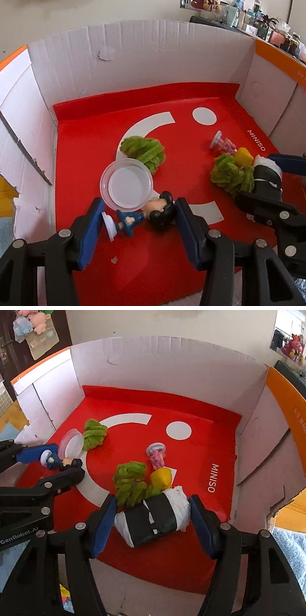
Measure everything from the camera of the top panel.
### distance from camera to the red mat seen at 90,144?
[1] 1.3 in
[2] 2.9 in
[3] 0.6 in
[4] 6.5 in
4

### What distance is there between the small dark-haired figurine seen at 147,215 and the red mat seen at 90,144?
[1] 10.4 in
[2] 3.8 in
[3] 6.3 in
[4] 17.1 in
2

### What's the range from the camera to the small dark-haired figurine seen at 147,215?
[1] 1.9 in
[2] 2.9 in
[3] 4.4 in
3

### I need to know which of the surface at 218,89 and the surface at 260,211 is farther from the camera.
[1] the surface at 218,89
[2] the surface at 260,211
1

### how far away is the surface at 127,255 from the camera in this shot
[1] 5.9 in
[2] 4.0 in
2

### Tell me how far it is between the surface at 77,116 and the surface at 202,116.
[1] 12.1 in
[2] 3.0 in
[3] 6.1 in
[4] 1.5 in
3

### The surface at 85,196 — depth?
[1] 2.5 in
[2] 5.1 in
2

